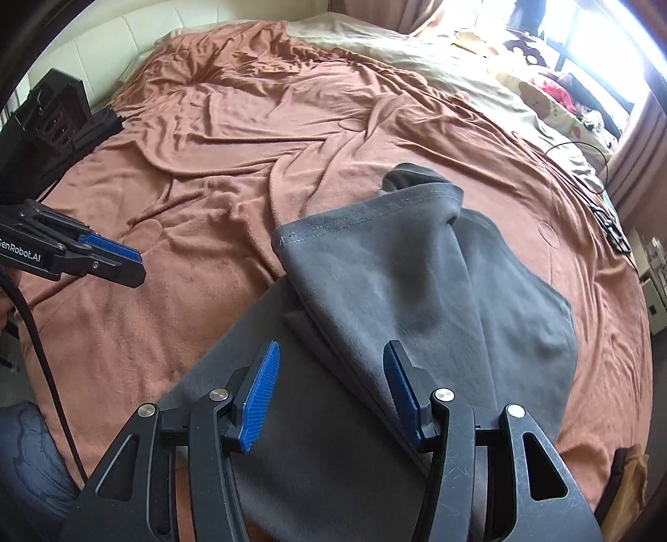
<question>Given the spot at [298, 84] and the spot at [160, 257], return the one closer to the camera.</question>
<answer>The spot at [160, 257], by the look of it.</answer>
<question>Which one is more distant from the lens: the spot at [428, 141] or the spot at [171, 297]?</question>
<answer>The spot at [428, 141] is farther.</answer>
<question>Where along the depth axis is the spot at [184, 252], counting from the camera? No need to be exact.</question>
<answer>272 millimeters from the camera.</answer>
<question>Estimate the distance between the camera and the spot at [252, 393]. No need to be exact.</question>
<answer>Close to 82 millimeters.</answer>
<question>How far is the spot at [242, 299] from me, looking through this camera? No need to be exact.</question>
<answer>It's roughly 251 millimeters from the lens.</answer>
